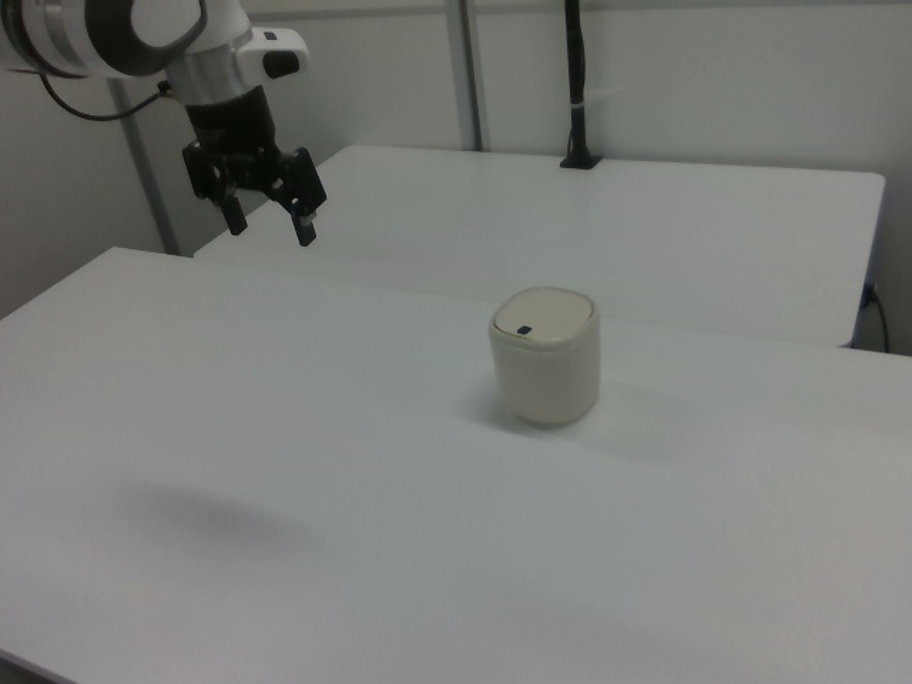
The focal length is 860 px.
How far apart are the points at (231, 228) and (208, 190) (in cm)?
4.6
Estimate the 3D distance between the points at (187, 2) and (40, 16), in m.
0.110
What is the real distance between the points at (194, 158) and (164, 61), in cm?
18.5
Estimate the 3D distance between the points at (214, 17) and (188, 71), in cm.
5.3
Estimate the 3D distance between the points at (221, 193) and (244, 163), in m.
0.053
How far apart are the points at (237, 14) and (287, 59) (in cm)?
5.6
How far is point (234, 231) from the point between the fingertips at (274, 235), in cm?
4.5
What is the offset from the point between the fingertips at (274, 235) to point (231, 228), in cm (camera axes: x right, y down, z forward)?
-4.7, -0.8, 0.6
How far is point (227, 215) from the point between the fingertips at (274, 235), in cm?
5.3
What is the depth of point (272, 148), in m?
0.841
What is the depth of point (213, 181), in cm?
92.0
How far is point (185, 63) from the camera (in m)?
0.757
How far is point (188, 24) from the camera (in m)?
0.698
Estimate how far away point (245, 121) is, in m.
0.807
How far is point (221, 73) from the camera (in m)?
0.767
